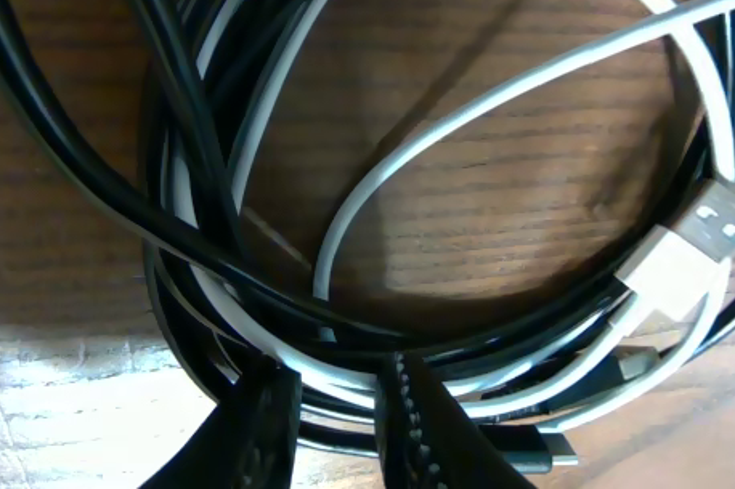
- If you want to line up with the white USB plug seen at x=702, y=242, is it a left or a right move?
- I'd say right.
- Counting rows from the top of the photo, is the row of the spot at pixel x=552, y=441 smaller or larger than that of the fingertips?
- The row number is larger for the spot at pixel x=552, y=441.
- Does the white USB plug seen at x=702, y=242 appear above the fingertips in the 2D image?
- Yes.
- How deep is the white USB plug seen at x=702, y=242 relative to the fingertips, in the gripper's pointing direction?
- Around 1.4 cm to go.
